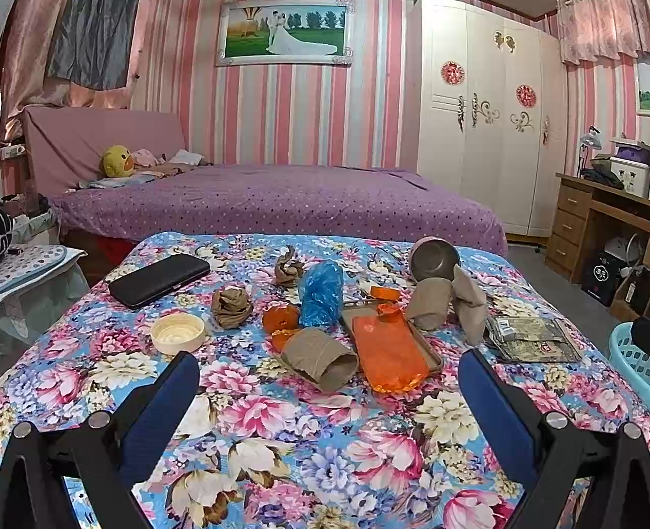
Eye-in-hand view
From this vantage point, how far off is pixel column 207, row 313, in cm? A rough figure will do. Digits only. 37
Who's closer to the camera, pixel column 201, row 422 or pixel column 486, row 486? pixel column 486, row 486
Tell me the distance between pixel column 486, row 486 and pixel column 568, row 133. Give it in cm. A rough figure will do. Digits only. 338
Could you figure out which of pixel column 345, row 33 and pixel column 392, row 427 is farther away? pixel column 345, row 33
I'd like the distance from the camera to pixel column 568, row 133. Give it in cm. A rough figure will do. Digits only. 222
Work out how far pixel column 313, row 12 is from the camera's viewpoint. Give it in cm. A rough figure will do. Digits only. 240
